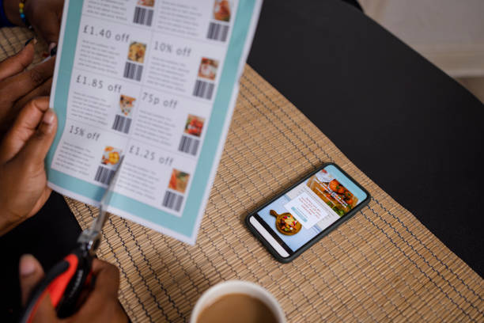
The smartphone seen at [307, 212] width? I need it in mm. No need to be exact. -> 71
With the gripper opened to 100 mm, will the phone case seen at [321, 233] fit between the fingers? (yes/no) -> Yes
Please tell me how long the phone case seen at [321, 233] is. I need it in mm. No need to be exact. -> 132
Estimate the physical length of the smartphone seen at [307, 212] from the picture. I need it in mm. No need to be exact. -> 136
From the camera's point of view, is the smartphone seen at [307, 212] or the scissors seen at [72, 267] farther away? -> smartphone
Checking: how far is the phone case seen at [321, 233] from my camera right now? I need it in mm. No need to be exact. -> 512
